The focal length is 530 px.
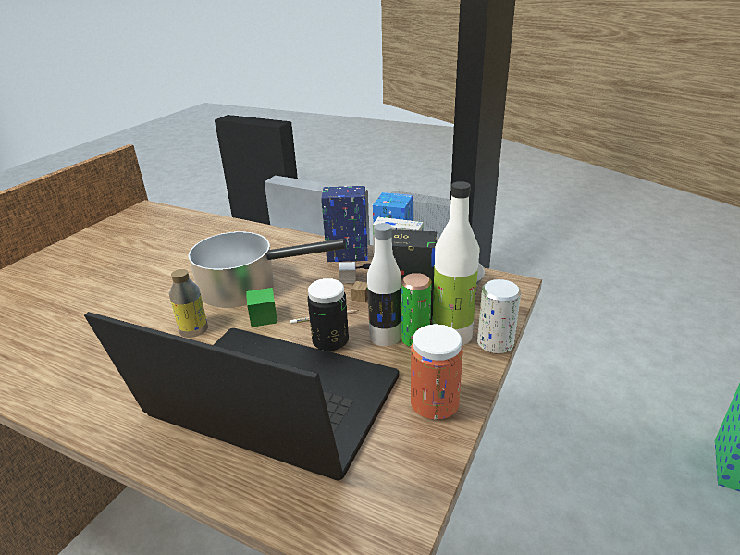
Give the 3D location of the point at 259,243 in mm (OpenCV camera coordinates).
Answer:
(-250, -76, 1203)

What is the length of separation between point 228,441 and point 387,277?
0.366m

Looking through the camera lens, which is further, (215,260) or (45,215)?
(45,215)

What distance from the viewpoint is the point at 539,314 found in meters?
2.602

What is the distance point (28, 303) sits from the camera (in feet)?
3.791

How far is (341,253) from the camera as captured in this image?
125.9 centimetres

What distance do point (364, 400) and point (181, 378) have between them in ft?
0.940

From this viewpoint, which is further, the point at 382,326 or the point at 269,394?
the point at 382,326

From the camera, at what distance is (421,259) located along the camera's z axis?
989 millimetres

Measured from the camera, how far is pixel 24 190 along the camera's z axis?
1304 millimetres

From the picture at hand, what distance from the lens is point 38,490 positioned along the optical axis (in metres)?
1.512

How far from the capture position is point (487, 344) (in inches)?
37.62

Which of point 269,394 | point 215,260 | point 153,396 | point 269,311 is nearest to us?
point 269,394

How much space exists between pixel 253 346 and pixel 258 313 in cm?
8.2

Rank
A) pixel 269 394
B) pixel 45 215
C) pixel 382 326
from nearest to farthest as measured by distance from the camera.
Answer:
1. pixel 269 394
2. pixel 382 326
3. pixel 45 215

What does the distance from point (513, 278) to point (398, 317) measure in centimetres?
34.5

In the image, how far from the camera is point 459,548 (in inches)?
62.71

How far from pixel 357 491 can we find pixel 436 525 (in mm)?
114

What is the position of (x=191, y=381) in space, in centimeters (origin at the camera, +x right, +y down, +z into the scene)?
(-24.1, 14.0, 71.8)

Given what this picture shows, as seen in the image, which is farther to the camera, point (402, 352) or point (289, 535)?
point (402, 352)

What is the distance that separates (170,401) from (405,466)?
35.7 centimetres

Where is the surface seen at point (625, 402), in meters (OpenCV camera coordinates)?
(0.998, 0.489, 2.079)

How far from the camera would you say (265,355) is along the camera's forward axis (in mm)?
960
